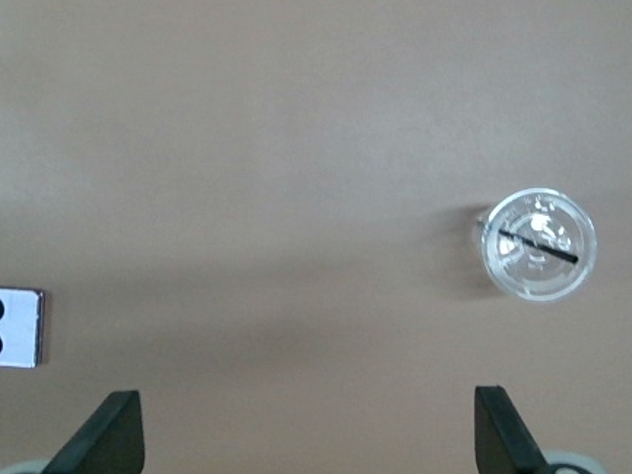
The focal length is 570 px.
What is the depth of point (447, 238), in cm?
62.6
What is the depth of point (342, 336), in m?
0.629
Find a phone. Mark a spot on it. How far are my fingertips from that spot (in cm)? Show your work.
Where the fingertips would meet: pixel (309, 397), depth ≈ 16.4 cm
Phone: pixel (8, 325), depth ≈ 62.6 cm
Ahead = object depth − fingertip depth = 62.6 − 16.4 = 46.2 cm
Right of the fingertips ≈ -36.7 cm
Down from the fingertips ≈ 9.0 cm
Total distance = √(ahead² + right² + down²) = √(46.2² + (-36.7)² + 9.0²) = 59.7 cm
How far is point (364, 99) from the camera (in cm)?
63.0
